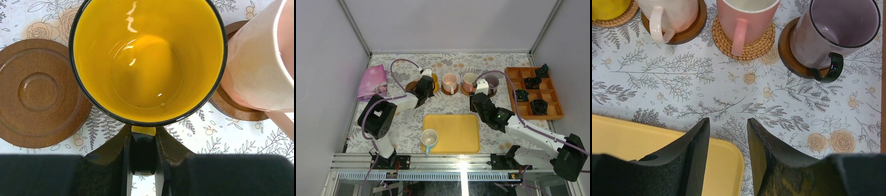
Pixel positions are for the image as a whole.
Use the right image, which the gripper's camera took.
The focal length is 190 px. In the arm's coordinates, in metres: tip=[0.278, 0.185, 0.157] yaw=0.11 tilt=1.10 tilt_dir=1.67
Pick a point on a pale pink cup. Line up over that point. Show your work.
Pale pink cup: at (663, 2)
Where the gripper would land: (729, 133)
Offset right in the image ≈ -0.080 m
Offset up in the image ≈ 0.154 m
Image right, in the arm's axes = (cos(yaw), sin(yaw)) = (cos(0.11), sin(0.11)) = (0.994, 0.110)
Image up, in the arm's axes = (-sin(yaw), cos(yaw)) = (-0.110, 0.994)
Move = offset right × image right + offset up × image up = -0.080 × (0.994, 0.110) + 0.154 × (-0.110, 0.994) = (-0.096, 0.144) m
New position = tip + move = (0.278, 0.185) + (-0.096, 0.144) = (0.182, 0.329) m
Distance to move = √((-0.096)² + 0.144²) = 0.173 m
Already lined up (within 0.02 m)? 0.173 ≥ 0.02, so no
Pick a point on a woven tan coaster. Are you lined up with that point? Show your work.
Woven tan coaster: at (617, 22)
Where the gripper would land: (729, 133)
Offset right in the image ≈ -0.185 m
Offset up in the image ≈ 0.181 m
Image right, in the arm's axes = (cos(yaw), sin(yaw)) = (cos(0.11), sin(0.11)) = (0.994, 0.110)
Image up, in the arm's axes = (-sin(yaw), cos(yaw)) = (-0.110, 0.994)
Move = offset right × image right + offset up × image up = -0.185 × (0.994, 0.110) + 0.181 × (-0.110, 0.994) = (-0.204, 0.160) m
New position = tip + move = (0.278, 0.185) + (-0.204, 0.160) = (0.074, 0.345) m
Distance to move = √((-0.204)² + 0.160²) = 0.259 m
Lined up (within 0.02 m)? 0.259 ≥ 0.02, so no
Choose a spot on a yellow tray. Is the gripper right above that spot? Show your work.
Yellow tray: at (619, 131)
Where the gripper would land: (729, 133)
Offset right in the image ≈ -0.166 m
Offset up in the image ≈ 0.002 m
Image right, in the arm's axes = (cos(yaw), sin(yaw)) = (cos(0.11), sin(0.11)) = (0.994, 0.110)
Image up, in the arm's axes = (-sin(yaw), cos(yaw)) = (-0.110, 0.994)
Move = offset right × image right + offset up × image up = -0.166 × (0.994, 0.110) + 0.002 × (-0.110, 0.994) = (-0.165, -0.016) m
New position = tip + move = (0.278, 0.185) + (-0.165, -0.016) = (0.113, 0.169) m
Distance to move = √((-0.165)² + (-0.016)²) = 0.166 m
Lined up (within 0.02 m)? 0.166 ≥ 0.02, so no
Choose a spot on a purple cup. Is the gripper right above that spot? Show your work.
Purple cup: at (844, 17)
Where the gripper would land: (729, 133)
Offset right in the image ≈ 0.167 m
Offset up in the image ≈ 0.160 m
Image right, in the arm's axes = (cos(yaw), sin(yaw)) = (cos(0.11), sin(0.11)) = (0.994, 0.110)
Image up, in the arm's axes = (-sin(yaw), cos(yaw)) = (-0.110, 0.994)
Move = offset right × image right + offset up × image up = 0.167 × (0.994, 0.110) + 0.160 × (-0.110, 0.994) = (0.148, 0.177) m
New position = tip + move = (0.278, 0.185) + (0.148, 0.177) = (0.426, 0.362) m
Distance to move = √(0.148² + 0.177²) = 0.231 m
Lined up (within 0.02 m)? 0.231 ≥ 0.02, so no
